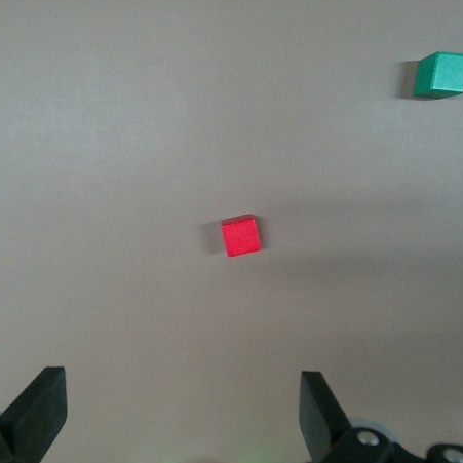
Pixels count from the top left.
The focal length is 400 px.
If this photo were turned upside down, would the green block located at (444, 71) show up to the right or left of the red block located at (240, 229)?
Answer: left
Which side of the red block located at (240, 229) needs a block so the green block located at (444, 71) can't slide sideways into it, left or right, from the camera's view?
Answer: right
